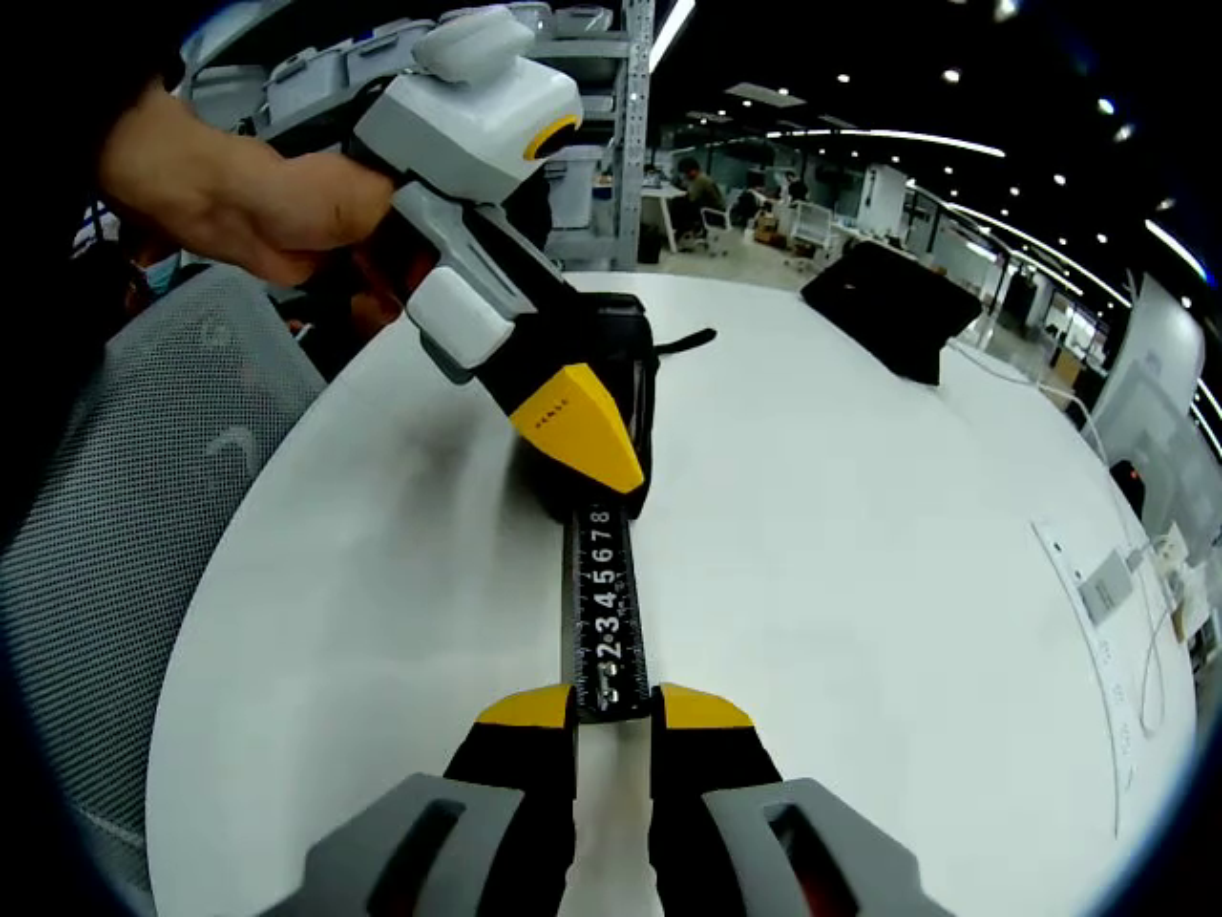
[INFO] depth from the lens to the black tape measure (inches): 5.1
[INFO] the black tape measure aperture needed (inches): 0.9
